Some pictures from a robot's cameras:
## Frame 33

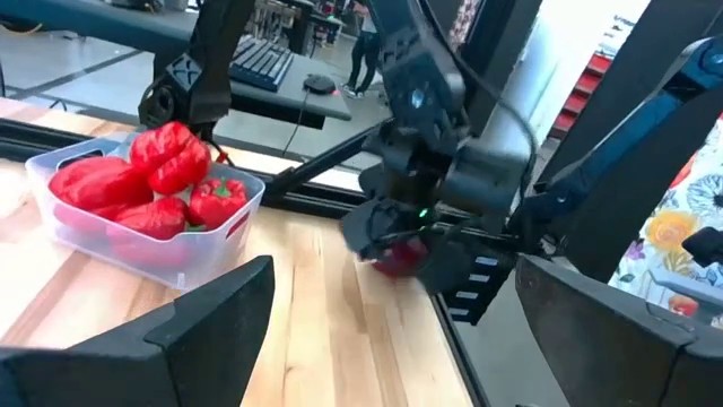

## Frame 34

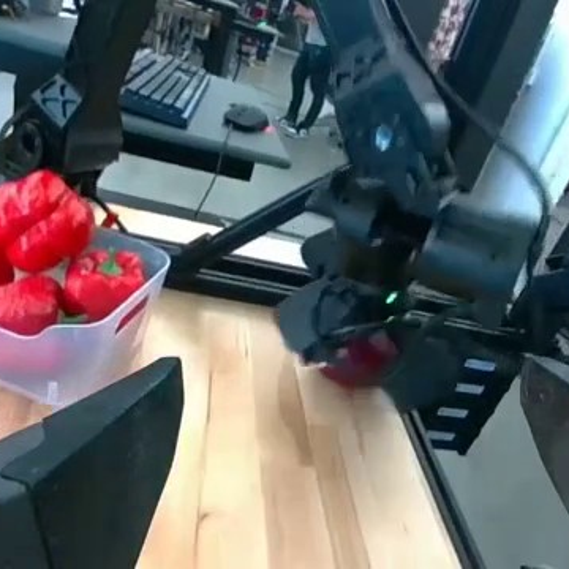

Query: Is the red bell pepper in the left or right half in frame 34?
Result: Left
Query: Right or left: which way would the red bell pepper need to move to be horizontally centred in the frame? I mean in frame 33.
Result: Right
